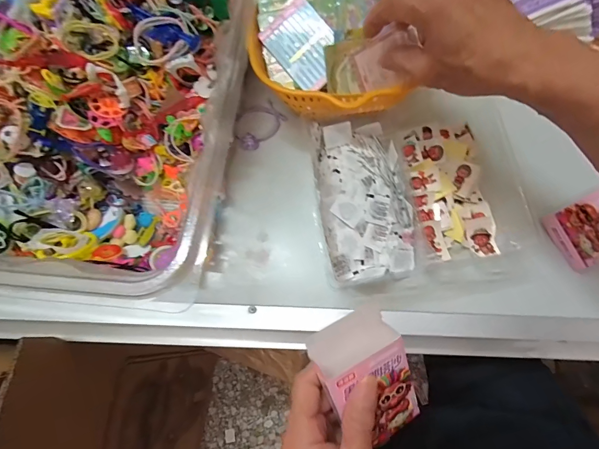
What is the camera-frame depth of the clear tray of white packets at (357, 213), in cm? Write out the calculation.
Opposite edges: (347, 120), (368, 283)
Actual size across the view ≈ 17.3 cm
Apparent size = sqrt((368 - 347)^2 + (283 - 120)^2) = 164 px
Focal length ≈ 340 px
Distance = focal length * actual size / apparent size = 340 * 17.3 / 164 = 35.9 cm
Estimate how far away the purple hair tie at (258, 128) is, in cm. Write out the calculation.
Opposite edges: (238, 145), (277, 108)
Actual size across the view ≈ 6.4 cm
Apparent size = sqrt((277 - 238)^2 + (145 - 108)^2) = 54 px
Distance = focal length * actual size / apparent size = 340 * 6.4 / 54 = 40.3 cm
